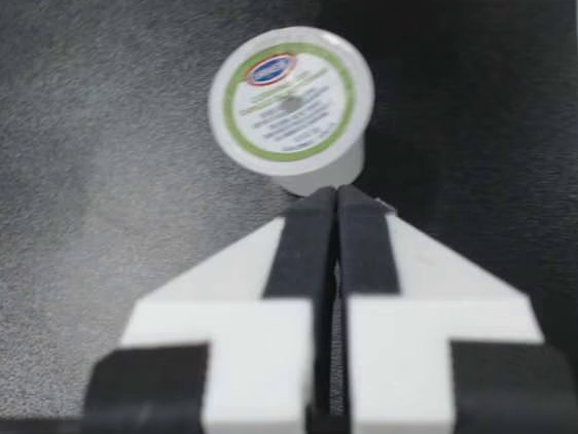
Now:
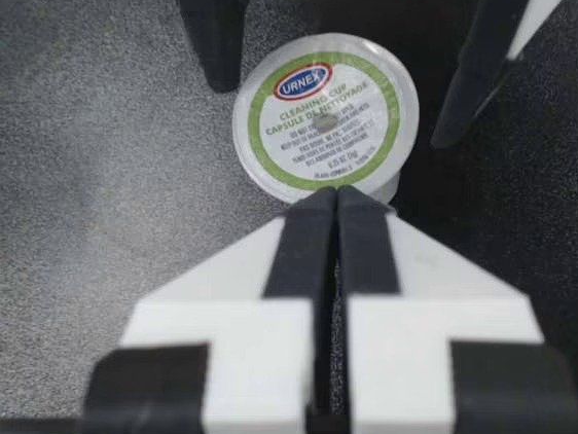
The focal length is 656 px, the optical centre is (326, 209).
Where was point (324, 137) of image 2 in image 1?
[290, 116]
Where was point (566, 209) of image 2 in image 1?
[511, 179]
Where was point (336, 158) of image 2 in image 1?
[302, 134]
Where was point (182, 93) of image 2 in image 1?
[167, 89]
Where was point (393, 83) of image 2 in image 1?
[349, 68]
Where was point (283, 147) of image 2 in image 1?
[255, 126]
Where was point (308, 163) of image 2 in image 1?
[276, 138]
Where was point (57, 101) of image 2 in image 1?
[54, 100]
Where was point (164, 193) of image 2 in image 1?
[153, 178]
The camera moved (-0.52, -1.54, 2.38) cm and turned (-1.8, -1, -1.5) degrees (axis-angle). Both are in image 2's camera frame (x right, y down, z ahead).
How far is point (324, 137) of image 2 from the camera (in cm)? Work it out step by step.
In image 1: (290, 116)
Lens distortion: small
With the camera's turn undone = (290, 116) rotated by (1.8, 1, 1.5) degrees = (304, 94)
Disparity in y = 94 - 137 = -43 px
Pixels from centre = 94 - 209 = -115 px
Depth = (focal length · move down - pixels from centre · move ahead) / disparity = (656 · (-1.54) - (-115) · 2.38) / (-43) = (-1010.24 - (-273.7)) / (-43) = -736.54 / (-43) = 17.1 cm
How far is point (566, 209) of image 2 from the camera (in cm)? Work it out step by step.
In image 1: (511, 179)
Lens distortion: small
With the camera's turn undone = (511, 179) rotated by (1.8, 1, 1.5) degrees = (525, 163)
Disparity in y = 163 - 209 = -46 px
Pixels from centre = 163 - 209 = -46 px
Depth = (focal length · move down - pixels from centre · move ahead) / disparity = (656 · (-1.54) - (-46) · 2.38) / (-46) = (-1010.24 - (-109.48)) / (-46) = -900.76 / (-46) = 19.6 cm
